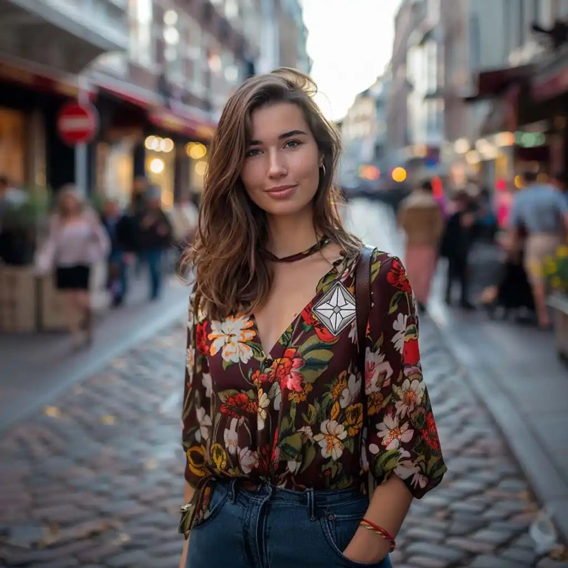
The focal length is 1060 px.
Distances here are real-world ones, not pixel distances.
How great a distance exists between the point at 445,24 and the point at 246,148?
56.6 metres

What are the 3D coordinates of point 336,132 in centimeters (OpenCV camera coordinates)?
(12, -33, 231)

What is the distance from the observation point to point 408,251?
1393 centimetres

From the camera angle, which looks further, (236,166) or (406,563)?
(406,563)

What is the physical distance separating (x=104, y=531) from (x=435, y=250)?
9.54 meters

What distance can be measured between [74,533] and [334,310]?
3316 millimetres

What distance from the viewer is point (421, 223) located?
13.8m

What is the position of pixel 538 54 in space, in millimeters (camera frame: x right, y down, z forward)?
(5253, -4749, 21812)

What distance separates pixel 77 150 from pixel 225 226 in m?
18.1

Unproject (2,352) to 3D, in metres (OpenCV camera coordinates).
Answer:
(-2.87, 0.70, 10.78)

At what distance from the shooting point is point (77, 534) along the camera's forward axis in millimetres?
4977

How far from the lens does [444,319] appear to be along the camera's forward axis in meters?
13.5

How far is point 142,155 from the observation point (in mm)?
26797

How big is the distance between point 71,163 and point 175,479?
574 inches

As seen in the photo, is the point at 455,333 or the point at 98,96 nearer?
the point at 455,333

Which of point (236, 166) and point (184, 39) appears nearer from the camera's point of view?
point (236, 166)

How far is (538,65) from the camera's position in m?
15.8

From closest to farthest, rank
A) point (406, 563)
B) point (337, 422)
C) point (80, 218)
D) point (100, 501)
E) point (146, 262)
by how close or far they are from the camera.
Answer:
point (337, 422) < point (406, 563) < point (100, 501) < point (80, 218) < point (146, 262)

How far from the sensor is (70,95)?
690 inches

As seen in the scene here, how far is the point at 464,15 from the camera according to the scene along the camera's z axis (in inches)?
1828

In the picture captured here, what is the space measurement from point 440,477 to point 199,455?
54 centimetres

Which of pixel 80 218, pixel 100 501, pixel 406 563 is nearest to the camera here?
pixel 406 563

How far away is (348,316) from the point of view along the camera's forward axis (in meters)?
2.07
